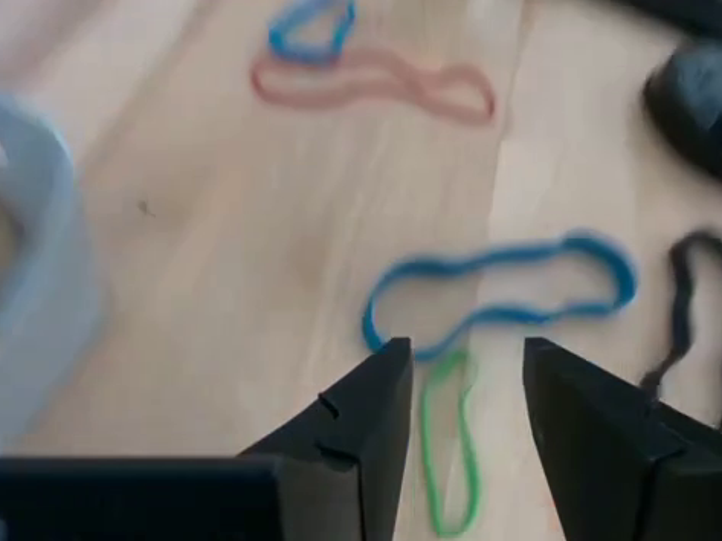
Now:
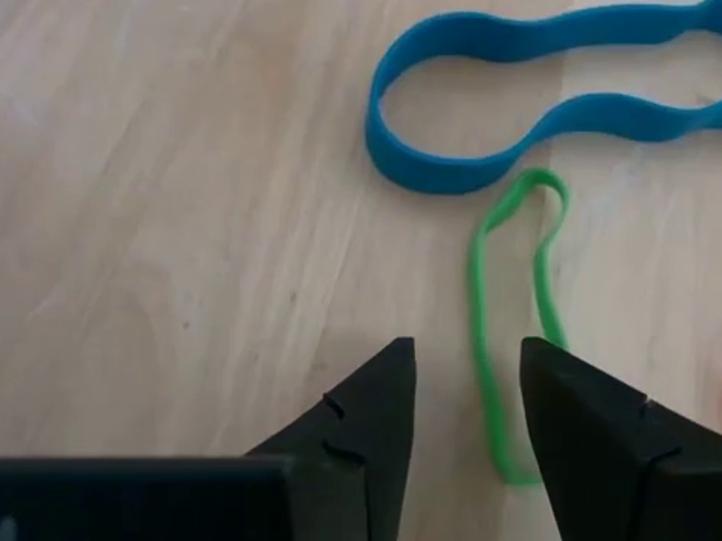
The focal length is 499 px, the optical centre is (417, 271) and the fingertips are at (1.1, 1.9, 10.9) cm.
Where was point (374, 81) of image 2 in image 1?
[369, 302]
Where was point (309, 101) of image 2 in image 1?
[328, 308]
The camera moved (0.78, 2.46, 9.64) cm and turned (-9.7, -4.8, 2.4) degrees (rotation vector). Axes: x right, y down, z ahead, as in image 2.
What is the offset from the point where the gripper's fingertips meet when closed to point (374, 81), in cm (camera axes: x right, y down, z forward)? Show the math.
Match in image 1: (369, 302)
Lens distortion: small
Without the rotation = (369, 302) rotated by (9.7, 4.8, -2.4) degrees = (411, 218)
Disparity in y = 218 - 81 = 137 px
Pixels from centre = 218 - 271 = -53 px
Depth = (focal length * move down - pixels from centre * move ahead) / disparity = (499 * 2.46 - (-53) * 9.64) / 137 = (1227.54 - (-510.92)) / 137 = 1738.46 / 137 = 12.7 cm
Right of the camera = (x - centre x) * depth / focal length = (374 - 417) * 12.7 / 499 = -1.1 cm
Down from the camera = (y - centre y) * depth / focal length = (81 - 271) * 12.7 / 499 = -4.8 cm
Offset = (right, down, depth) - fingertips = (-1.1, -4.8, 12.7) - (1.1, 1.9, 10.9) = (-2.2, -6.7, 1.8) cm
Between the fingers? no
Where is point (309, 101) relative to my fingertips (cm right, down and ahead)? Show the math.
Match in image 1: (328, 308)
Lens distortion: small
Without the rotation = (328, 308) rotated by (9.7, 4.8, -2.4) degrees = (370, 226)
Disparity in y = 226 - 101 = 125 px
Pixels from centre = 226 - 271 = -45 px
Depth = (focal length * move down - pixels from centre * move ahead) / disparity = (499 * 2.46 - (-45) * 9.64) / 125 = (1227.54 - (-433.8)) / 125 = 1661.34 / 125 = 13.3 cm
Right of the camera = (x - centre x) * depth / focal length = (309 - 417) * 13.3 / 499 = -2.9 cm
Down from the camera = (y - centre y) * depth / focal length = (101 - 271) * 13.3 / 499 = -4.5 cm
Offset = (right, down, depth) - fingertips = (-2.9, -4.5, 13.3) - (1.1, 1.9, 10.9) = (-4.0, -6.4, 2.4) cm
Between the fingers? no
